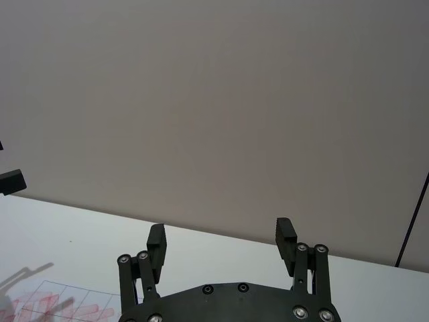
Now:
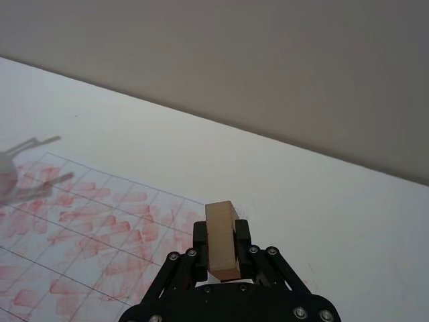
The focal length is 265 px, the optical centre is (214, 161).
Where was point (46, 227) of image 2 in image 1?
out of view
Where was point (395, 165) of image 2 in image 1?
[342, 250]
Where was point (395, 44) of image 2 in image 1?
[318, 169]
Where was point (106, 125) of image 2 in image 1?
[99, 245]
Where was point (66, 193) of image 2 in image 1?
[69, 320]
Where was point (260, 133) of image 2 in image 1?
[235, 236]
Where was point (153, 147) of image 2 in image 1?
hidden
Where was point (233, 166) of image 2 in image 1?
[220, 269]
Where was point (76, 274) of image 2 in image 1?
out of view
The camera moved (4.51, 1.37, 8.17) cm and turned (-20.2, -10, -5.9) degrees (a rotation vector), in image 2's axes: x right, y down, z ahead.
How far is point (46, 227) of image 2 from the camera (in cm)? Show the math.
Same point in image 1: out of view, so can't triangulate
Depth ≈ 26.9 cm
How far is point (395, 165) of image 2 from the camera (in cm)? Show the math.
Same point in image 1: (342, 250)
Lens distortion: small
Without the rotation = (342, 250) rotated by (20.2, 10, 5.9) degrees = (388, 173)
Disparity in y = 173 − 165 = 8 px, too small to triangulate
Depth ≈ 30.8 cm
